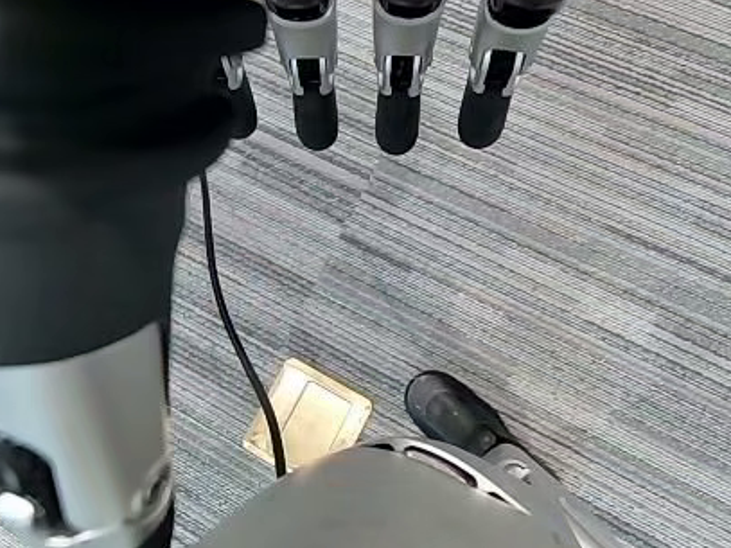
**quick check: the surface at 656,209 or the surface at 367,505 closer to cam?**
the surface at 367,505

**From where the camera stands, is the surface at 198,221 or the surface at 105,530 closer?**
the surface at 105,530

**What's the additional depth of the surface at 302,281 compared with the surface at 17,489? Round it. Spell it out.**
twenty-one inches

